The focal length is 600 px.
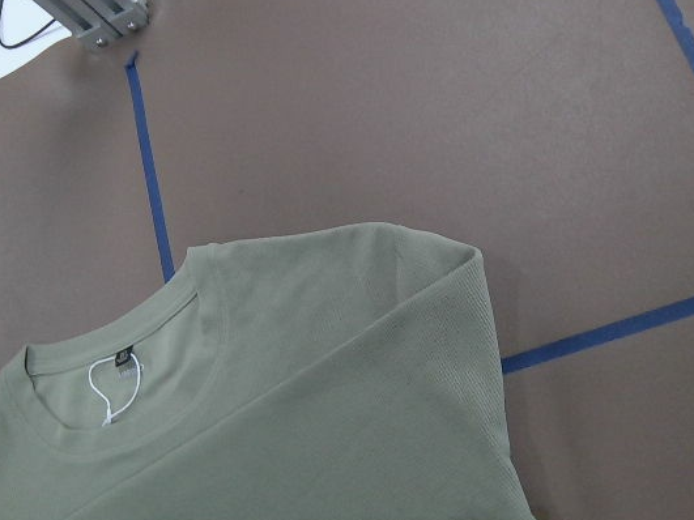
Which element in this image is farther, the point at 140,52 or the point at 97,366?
the point at 140,52

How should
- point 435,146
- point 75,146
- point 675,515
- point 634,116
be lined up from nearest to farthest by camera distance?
point 675,515, point 634,116, point 435,146, point 75,146

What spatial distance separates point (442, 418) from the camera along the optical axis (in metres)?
0.373

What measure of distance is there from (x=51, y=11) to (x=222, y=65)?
0.144 m

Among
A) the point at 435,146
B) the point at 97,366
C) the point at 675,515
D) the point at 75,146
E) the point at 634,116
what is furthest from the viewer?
the point at 75,146

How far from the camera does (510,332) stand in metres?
0.380

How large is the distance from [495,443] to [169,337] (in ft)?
0.815

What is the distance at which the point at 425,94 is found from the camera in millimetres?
442

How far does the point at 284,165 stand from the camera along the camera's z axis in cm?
46.5

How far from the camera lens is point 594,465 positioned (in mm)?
343

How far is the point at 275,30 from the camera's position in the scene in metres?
0.501

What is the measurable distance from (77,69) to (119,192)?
138 mm

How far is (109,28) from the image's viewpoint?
53.2 centimetres

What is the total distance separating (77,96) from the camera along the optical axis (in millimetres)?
553

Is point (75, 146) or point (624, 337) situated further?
point (75, 146)

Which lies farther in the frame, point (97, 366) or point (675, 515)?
point (97, 366)

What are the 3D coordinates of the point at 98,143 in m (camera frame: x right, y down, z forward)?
(-0.214, -0.101, 0.530)

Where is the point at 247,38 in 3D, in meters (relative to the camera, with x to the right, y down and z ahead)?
(-0.082, -0.183, 0.508)

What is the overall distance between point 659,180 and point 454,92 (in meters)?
0.151

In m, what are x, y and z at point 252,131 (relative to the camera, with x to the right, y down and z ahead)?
(-0.074, -0.102, 0.482)

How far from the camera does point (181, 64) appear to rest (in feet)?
1.718

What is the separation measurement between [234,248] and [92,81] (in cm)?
22.9

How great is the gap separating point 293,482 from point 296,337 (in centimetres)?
9.6
